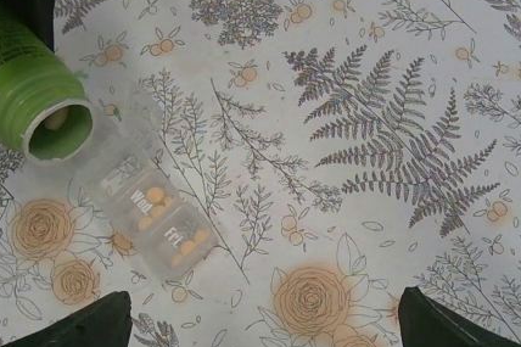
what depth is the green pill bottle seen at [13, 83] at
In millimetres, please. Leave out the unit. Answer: 211
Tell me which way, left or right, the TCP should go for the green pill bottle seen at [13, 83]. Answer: left
